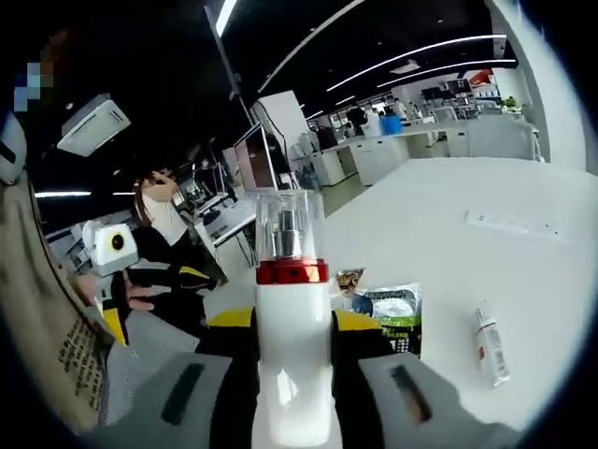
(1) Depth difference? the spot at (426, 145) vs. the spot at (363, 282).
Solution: 7.9 feet.
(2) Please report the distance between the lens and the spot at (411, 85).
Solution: 11.9 feet.
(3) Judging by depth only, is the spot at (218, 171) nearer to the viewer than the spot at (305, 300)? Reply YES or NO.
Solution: NO.
